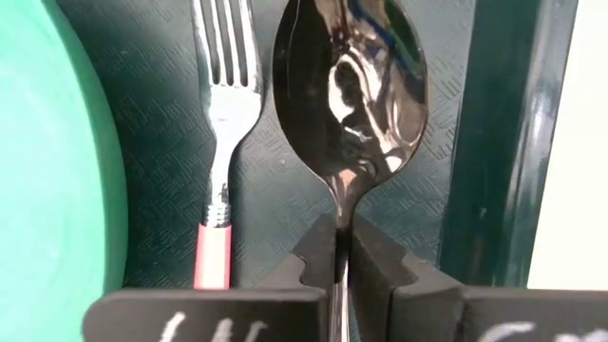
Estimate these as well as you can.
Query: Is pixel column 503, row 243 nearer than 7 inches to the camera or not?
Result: yes
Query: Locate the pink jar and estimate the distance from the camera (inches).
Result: not in the image
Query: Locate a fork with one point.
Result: column 221, row 104
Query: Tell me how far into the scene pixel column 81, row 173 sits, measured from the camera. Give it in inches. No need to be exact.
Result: 5
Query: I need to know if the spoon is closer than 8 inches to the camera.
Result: yes
